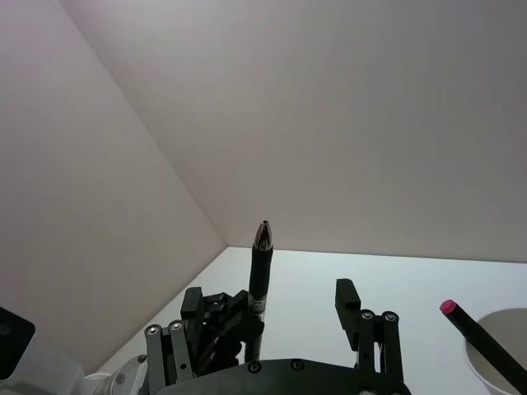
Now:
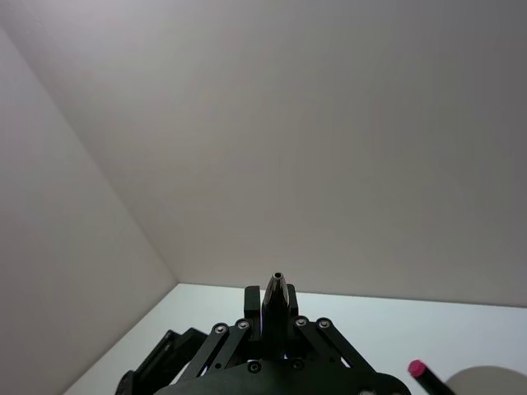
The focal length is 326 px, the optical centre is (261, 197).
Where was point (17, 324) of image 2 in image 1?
[85, 277]
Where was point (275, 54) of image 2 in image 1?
[314, 35]
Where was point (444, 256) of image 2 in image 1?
[471, 227]
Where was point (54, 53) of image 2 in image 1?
[114, 38]
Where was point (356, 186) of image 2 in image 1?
[387, 159]
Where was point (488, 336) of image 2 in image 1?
[510, 302]
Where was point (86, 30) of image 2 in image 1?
[143, 16]
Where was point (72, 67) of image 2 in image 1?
[129, 50]
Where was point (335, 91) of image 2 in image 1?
[369, 69]
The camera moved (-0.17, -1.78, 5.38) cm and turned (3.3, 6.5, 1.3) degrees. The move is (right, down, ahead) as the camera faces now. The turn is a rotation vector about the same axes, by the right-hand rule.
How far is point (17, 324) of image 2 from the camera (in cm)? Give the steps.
Match in image 1: (85, 277)
Lens distortion: small
Without the rotation = (85, 277) rotated by (-3.3, -6.5, -1.3) degrees = (33, 309)
Parallax in x = 33 − 17 = 16 px
Pixels from centre = 33 − 261 = -228 px
Depth = (focal length × move right − pixels from centre × move ahead) / parallax = (326 × (-0.17) − (-228) × 5.38) / 16 = (-55.42 − (-1226.64)) / 16 = 1171.22 / 16 = 73.2 cm
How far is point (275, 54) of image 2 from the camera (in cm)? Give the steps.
Match in image 1: (314, 35)
Lens distortion: small
Without the rotation = (314, 35) rotated by (-3.3, -6.5, -1.3) degrees = (272, 59)
Parallax in y = 59 − 54 = 5 px, too small to triangulate
Estimated depth ≈ 43.9 cm
